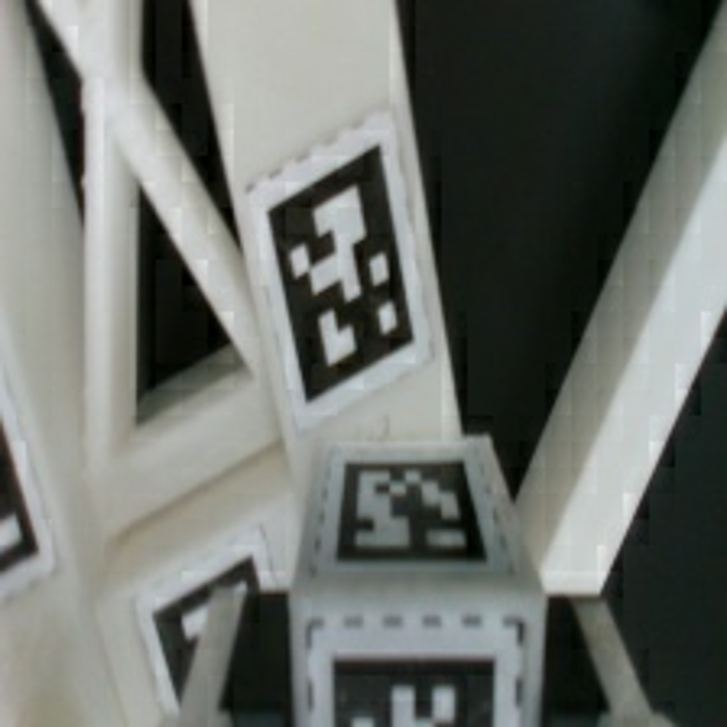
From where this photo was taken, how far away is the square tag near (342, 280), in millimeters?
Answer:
135 mm
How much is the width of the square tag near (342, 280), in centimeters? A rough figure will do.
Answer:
4 cm
